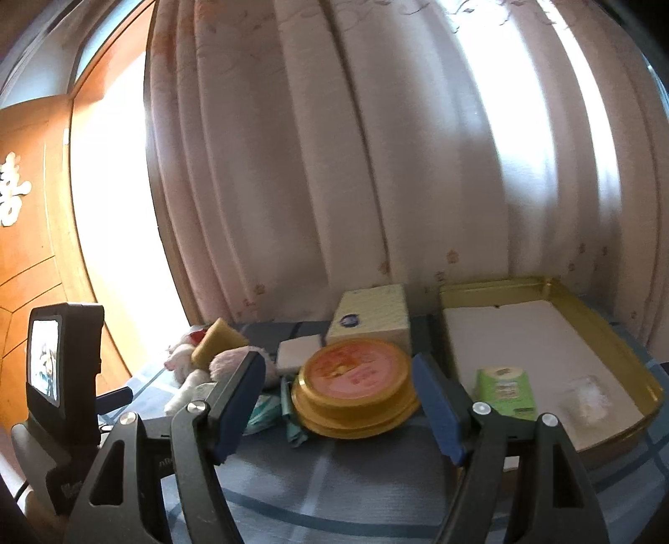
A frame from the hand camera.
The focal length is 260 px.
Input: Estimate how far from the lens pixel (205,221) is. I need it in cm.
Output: approximately 34.8 centimetres
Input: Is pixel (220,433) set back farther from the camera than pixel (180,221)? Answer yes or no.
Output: no
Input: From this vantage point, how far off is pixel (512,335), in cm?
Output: approximately 24.8 centimetres
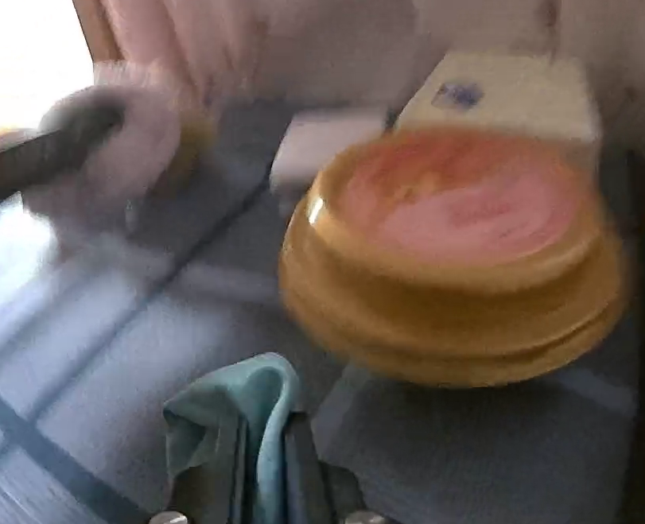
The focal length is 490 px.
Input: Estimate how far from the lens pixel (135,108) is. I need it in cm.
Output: approximately 19.3 centimetres
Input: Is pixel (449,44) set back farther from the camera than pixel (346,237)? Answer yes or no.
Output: yes
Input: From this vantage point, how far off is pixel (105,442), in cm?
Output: approximately 15.5 centimetres
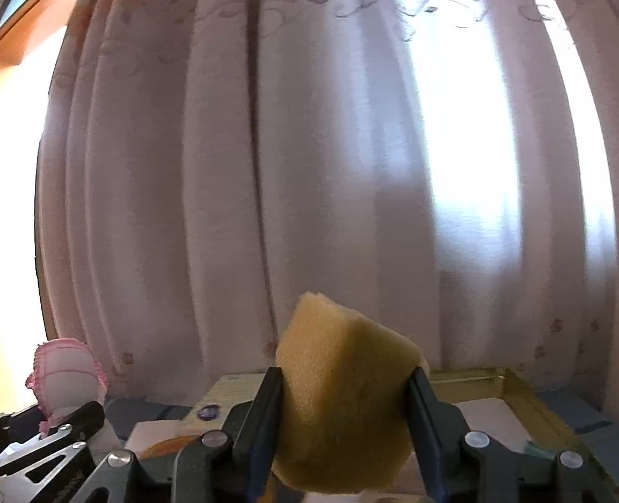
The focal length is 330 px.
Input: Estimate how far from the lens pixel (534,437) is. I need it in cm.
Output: approximately 20.8 centimetres
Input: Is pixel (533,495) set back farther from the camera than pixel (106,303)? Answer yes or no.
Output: no
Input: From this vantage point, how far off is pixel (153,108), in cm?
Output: approximately 34.8 centimetres
